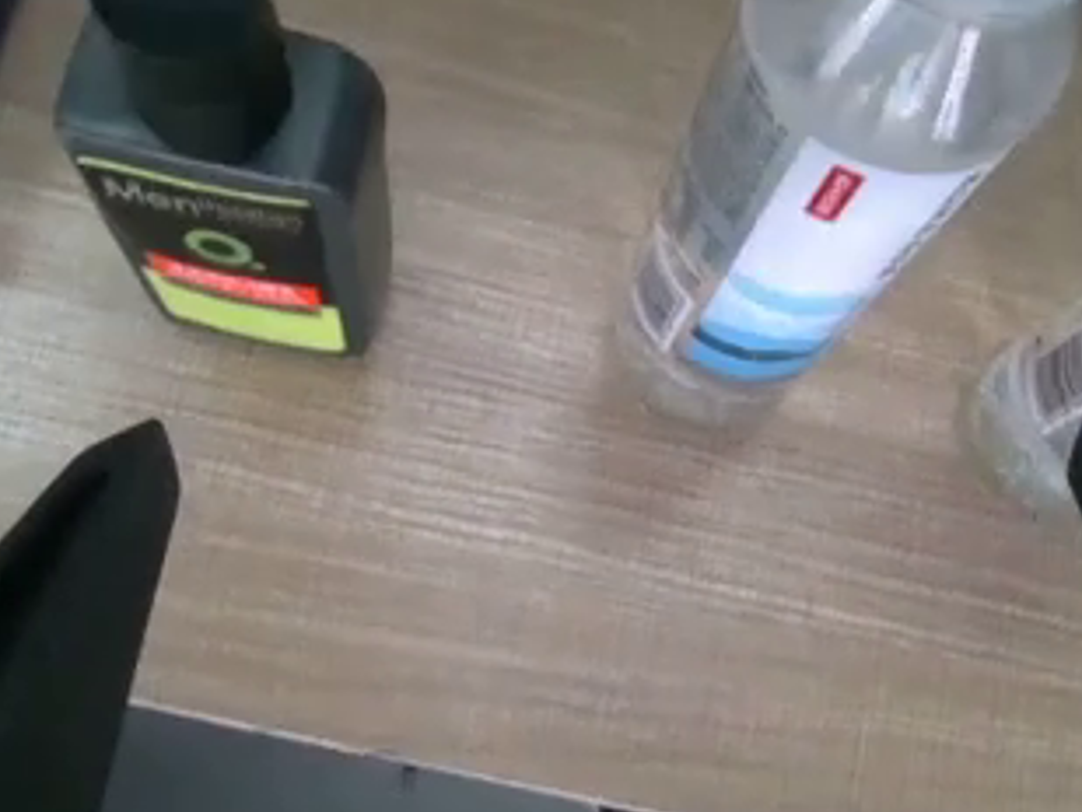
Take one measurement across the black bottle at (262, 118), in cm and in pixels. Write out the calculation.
Actual span ≈ 6.5 cm
Edge pixels: (75, 159), (379, 93)
Apparent span = √((379 - 75)² + (159 - 93)²) = 311 px
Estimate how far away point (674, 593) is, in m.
0.33
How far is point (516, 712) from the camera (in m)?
0.32
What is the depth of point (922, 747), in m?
0.33
